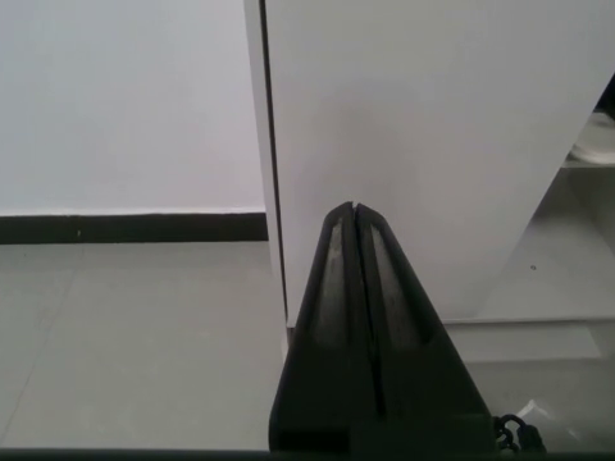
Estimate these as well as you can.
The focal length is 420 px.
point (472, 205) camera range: 324 mm
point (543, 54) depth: 235 mm
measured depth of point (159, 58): 469 mm
